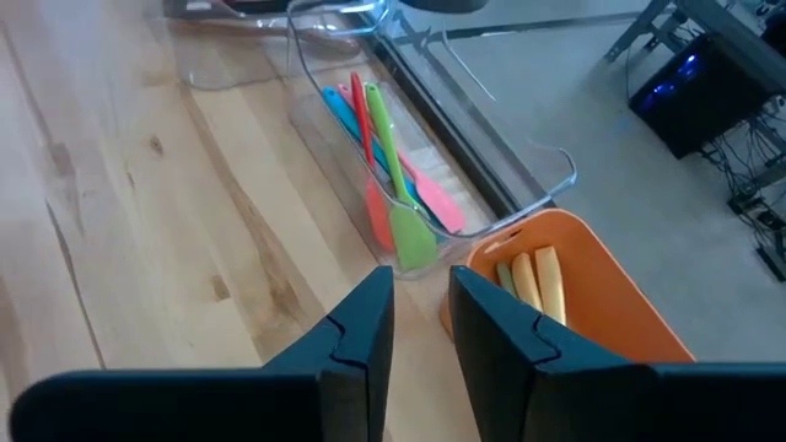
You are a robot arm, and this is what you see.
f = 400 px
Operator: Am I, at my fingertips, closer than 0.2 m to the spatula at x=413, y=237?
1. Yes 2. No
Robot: 2.
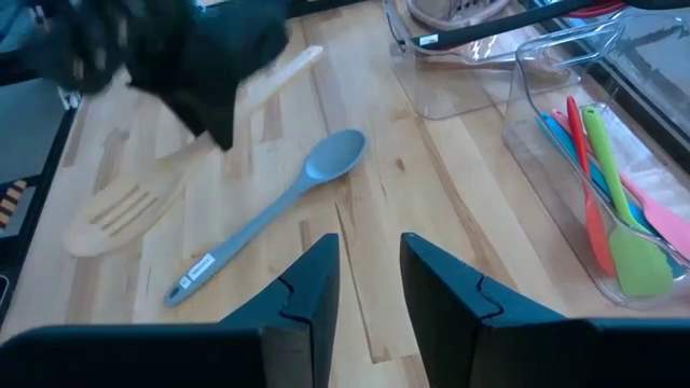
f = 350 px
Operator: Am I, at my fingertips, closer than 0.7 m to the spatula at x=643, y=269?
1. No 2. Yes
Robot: 2.
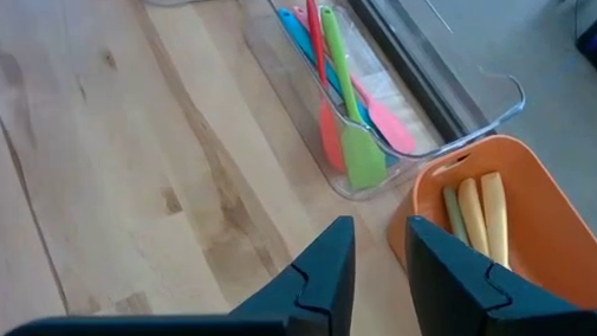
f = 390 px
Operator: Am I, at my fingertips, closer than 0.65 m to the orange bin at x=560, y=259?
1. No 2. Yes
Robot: 2.
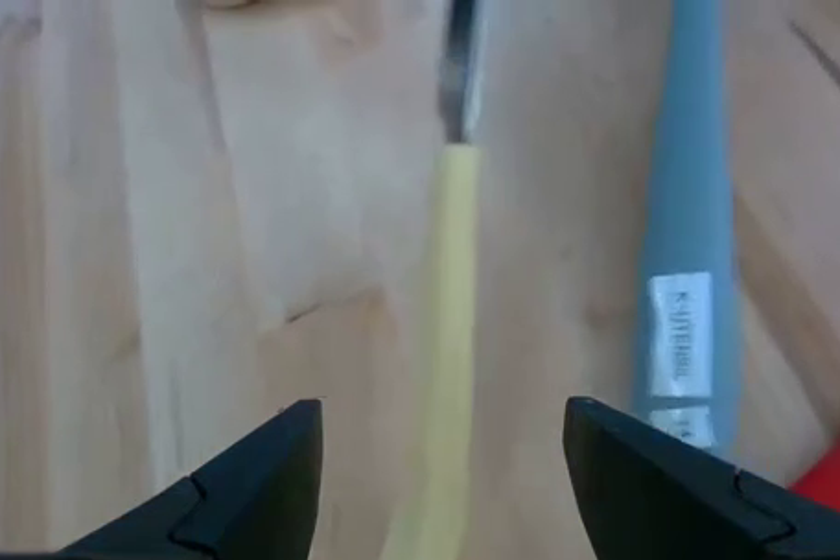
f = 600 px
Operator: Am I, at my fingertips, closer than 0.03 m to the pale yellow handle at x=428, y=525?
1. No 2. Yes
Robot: 1.
